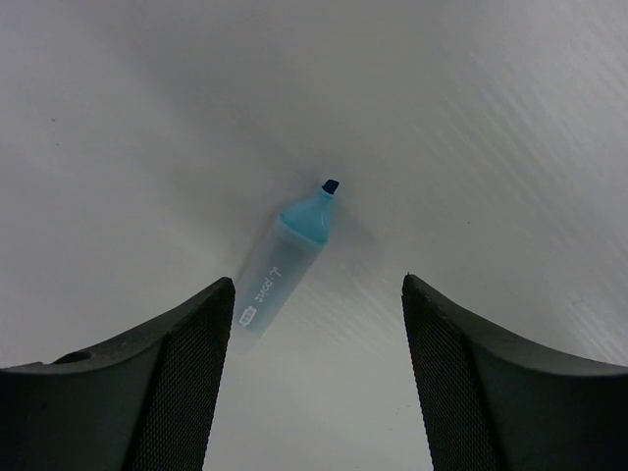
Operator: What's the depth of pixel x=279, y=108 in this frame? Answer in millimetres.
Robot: 148
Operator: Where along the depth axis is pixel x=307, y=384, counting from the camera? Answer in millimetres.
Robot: 213
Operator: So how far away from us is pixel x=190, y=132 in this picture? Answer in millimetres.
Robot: 157
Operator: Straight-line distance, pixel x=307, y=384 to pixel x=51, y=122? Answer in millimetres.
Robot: 177
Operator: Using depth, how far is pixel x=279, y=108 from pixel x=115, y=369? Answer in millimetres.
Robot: 111
